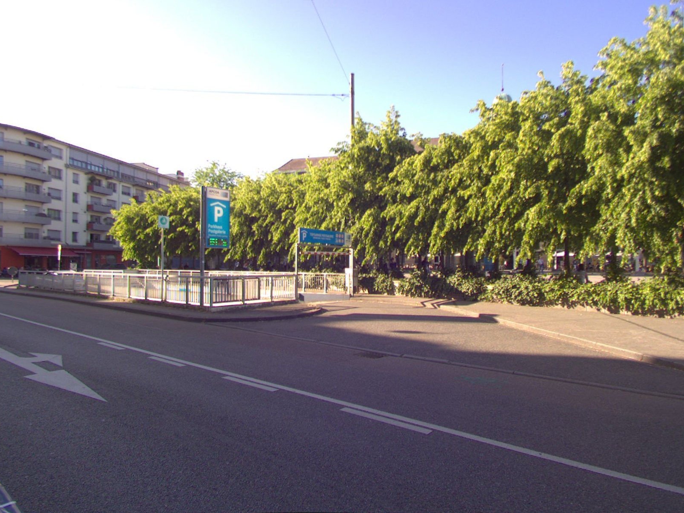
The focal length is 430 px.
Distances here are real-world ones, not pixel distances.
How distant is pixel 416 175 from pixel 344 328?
9036 mm

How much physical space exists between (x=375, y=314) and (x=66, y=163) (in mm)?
61713

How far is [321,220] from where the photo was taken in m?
23.3

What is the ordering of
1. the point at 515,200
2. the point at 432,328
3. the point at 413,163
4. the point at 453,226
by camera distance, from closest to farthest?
the point at 432,328
the point at 515,200
the point at 453,226
the point at 413,163

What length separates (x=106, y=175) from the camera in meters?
65.5

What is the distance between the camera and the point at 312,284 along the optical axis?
24.7m

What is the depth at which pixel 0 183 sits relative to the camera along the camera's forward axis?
49.7 m

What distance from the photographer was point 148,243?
1310 inches

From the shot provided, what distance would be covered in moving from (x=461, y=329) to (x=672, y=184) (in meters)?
6.28

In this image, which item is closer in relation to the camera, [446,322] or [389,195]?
[446,322]

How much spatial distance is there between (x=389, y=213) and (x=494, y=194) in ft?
15.5

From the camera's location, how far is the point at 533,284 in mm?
14557

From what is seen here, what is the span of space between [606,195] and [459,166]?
5.06 meters

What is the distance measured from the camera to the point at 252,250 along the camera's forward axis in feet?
94.0

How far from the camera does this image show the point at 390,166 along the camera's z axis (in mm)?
19794

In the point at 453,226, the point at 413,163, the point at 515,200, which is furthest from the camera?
the point at 413,163

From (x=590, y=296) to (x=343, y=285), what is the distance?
384 inches

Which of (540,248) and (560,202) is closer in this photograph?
(560,202)

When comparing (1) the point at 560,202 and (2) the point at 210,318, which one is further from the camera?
(1) the point at 560,202

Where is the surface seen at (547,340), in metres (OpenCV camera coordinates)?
(4.29, 1.70, 9.28)

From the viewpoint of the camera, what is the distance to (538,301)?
14.7 m

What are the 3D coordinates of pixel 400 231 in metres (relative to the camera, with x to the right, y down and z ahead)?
(2.53, -1.06, 18.78)

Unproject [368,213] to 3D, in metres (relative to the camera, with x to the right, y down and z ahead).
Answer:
(1.11, -1.83, 18.67)
